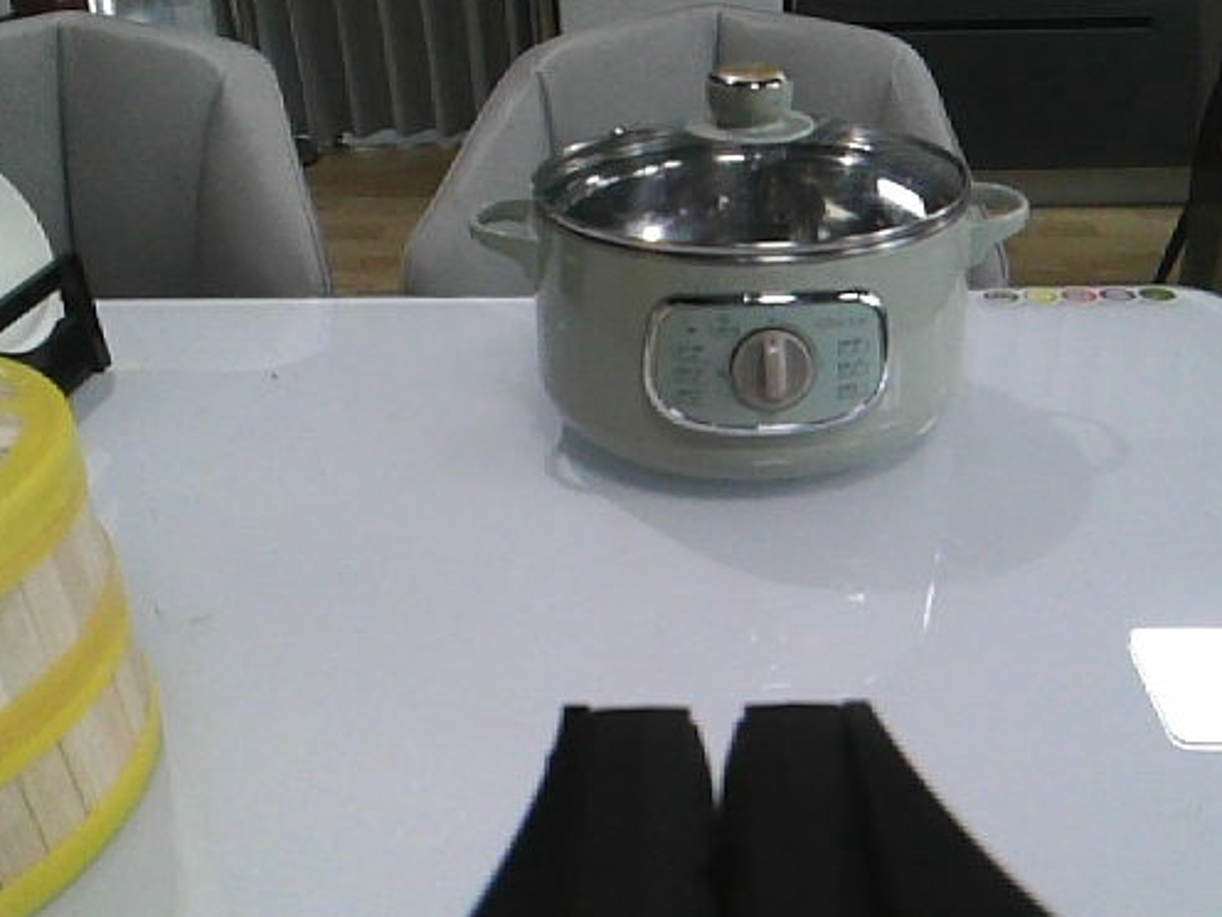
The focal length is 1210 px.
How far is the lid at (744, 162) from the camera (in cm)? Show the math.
True size ≈ 23.2 cm
Opposite edges: (548, 162), (962, 162)
Size in the image = 962 - 548 = 414 px
Distance = focal length * true size / size in the image = 1210 * 23.2 / 414 = 67.8 cm
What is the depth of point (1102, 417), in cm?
72.4
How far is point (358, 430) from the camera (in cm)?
71.7
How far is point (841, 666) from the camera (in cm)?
51.8
